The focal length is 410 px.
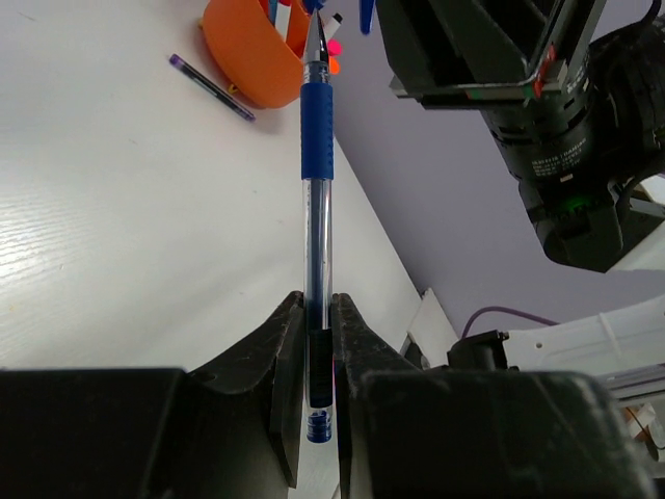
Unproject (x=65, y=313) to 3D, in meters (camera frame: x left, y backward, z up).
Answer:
(0.157, -0.234, -0.034)

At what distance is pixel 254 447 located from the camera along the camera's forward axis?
2.44 inches

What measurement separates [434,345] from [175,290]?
49.9cm

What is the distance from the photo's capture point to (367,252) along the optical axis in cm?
62.5

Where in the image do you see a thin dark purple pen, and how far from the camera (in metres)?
(211, 87), 0.443 metres

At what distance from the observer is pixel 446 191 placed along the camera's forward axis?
2.393 feet

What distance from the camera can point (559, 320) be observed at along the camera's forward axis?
72.4 centimetres

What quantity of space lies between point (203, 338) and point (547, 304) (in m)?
0.635

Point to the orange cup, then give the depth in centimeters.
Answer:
[249,57], 44.0 centimeters

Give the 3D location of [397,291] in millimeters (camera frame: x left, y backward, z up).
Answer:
(-101, -663, -59)

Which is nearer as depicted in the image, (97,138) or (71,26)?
(97,138)

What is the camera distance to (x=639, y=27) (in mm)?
206

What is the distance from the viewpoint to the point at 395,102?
716 mm

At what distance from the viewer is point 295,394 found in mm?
107

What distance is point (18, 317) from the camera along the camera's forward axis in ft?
0.701

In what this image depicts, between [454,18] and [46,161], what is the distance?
0.853ft

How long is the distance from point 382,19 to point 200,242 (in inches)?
9.71

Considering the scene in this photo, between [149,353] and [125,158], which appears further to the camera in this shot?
[125,158]
